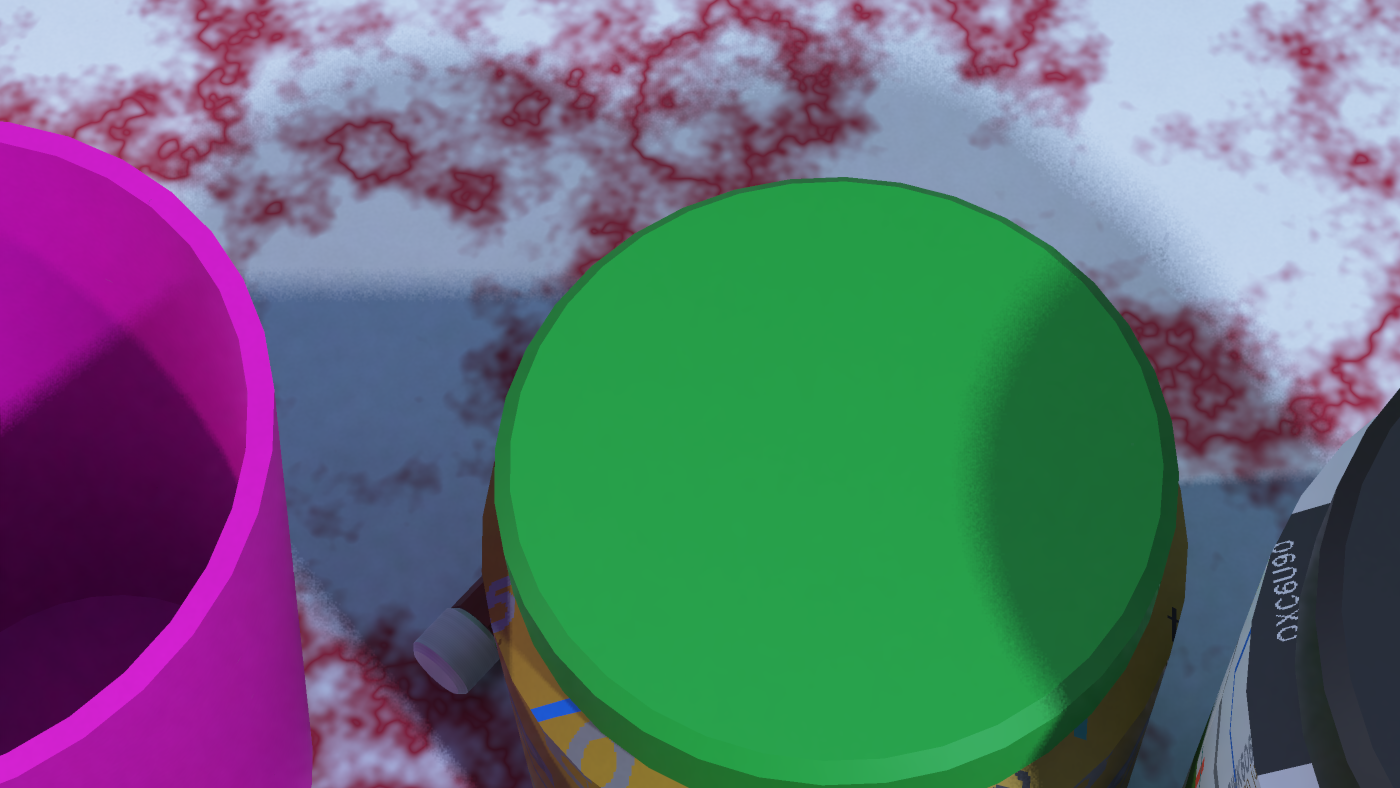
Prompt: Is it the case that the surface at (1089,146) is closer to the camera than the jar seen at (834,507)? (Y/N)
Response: N.

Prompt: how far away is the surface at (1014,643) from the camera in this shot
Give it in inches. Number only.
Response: 10.9

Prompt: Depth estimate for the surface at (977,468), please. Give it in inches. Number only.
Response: 11.3

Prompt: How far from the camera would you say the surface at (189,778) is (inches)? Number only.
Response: 11.9

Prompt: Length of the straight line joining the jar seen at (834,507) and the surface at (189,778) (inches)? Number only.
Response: 3.3

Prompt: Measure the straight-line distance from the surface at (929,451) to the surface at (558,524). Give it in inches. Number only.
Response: 1.7

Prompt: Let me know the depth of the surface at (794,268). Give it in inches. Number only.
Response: 11.9

